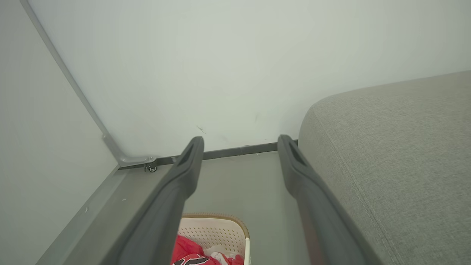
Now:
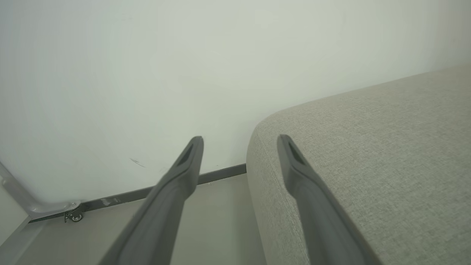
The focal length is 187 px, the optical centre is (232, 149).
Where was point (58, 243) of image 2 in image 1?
[140, 186]
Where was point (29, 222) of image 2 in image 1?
[118, 168]
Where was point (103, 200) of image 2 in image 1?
[173, 157]
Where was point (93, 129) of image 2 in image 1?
[173, 99]
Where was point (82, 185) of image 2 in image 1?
[159, 144]
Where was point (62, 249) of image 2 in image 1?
[144, 190]
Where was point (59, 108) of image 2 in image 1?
[150, 81]
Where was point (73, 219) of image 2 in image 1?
[150, 169]
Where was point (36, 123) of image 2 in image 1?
[131, 91]
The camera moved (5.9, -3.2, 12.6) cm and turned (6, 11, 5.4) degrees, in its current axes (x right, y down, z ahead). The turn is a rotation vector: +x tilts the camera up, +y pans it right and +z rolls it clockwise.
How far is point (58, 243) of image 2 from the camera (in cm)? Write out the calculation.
Match in image 1: (140, 186)
Lens distortion: too large to triangulate
Estimated depth ≈ 68.8 cm
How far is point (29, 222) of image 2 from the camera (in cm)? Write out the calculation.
Match in image 1: (118, 168)
Lens distortion: too large to triangulate
Estimated depth ≈ 72.4 cm
